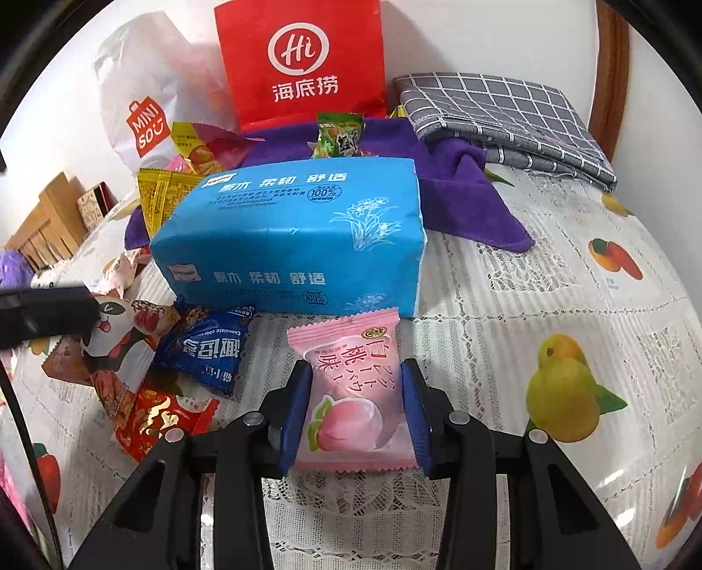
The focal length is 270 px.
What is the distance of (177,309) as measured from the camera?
143 millimetres

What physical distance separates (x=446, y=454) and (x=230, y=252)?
124 millimetres

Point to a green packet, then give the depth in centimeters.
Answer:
(340,140), 19.6 centimeters

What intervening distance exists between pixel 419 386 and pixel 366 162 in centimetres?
12.4

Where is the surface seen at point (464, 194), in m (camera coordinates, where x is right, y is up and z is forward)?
(0.076, 0.073, 0.170)

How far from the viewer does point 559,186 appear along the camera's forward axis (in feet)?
0.816

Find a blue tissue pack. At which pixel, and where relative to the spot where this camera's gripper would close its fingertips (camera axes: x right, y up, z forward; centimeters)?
(299, 246), offset (-2.6, 5.9, -1.4)

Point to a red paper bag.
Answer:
[303, 62]

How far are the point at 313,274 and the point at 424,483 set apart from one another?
10.6 cm

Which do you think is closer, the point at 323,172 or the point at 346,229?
the point at 346,229

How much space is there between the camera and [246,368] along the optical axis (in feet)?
0.429

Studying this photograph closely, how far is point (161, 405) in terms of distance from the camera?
0.093m

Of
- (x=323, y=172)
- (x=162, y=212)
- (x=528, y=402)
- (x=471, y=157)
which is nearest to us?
(x=528, y=402)

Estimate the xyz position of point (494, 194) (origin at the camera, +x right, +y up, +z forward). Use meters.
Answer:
(0.100, 0.075, 0.167)

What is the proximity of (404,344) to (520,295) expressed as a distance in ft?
0.276

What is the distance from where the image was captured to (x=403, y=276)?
0.120 meters

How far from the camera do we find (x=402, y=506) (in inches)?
3.27

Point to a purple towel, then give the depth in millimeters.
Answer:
(461, 189), 169 millimeters

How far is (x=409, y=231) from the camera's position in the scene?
0.107 metres

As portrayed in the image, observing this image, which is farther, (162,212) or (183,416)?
(162,212)

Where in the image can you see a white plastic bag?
(141, 101)

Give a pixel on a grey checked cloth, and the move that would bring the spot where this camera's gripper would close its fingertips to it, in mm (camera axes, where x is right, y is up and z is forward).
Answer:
[505,114], offset (215, 303, 151)

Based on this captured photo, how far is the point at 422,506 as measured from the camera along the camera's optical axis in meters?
0.082
